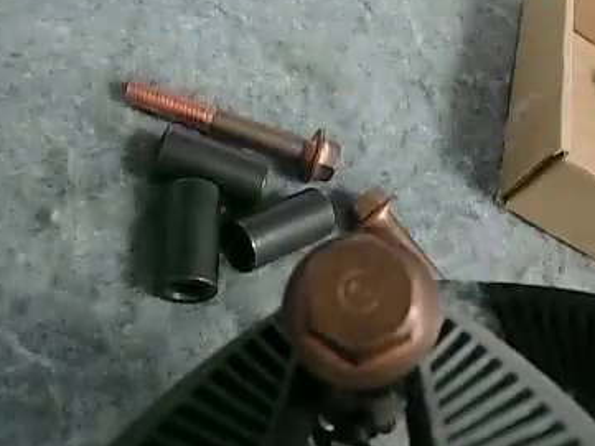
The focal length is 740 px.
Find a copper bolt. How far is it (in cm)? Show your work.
Position in the image: (312, 155)
Endpoints: (144, 111), (339, 161)
Apparent size = sqrt((339 - 144)**2 + (161 - 111)**2) = 201 px
True size ~ 6.2 cm
Distance from the camera = focal length * true size / apparent size = 740 * 6.2 / 201 = 22.8 cm
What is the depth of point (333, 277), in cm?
10.4
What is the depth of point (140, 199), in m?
0.213
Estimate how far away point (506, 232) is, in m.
0.276
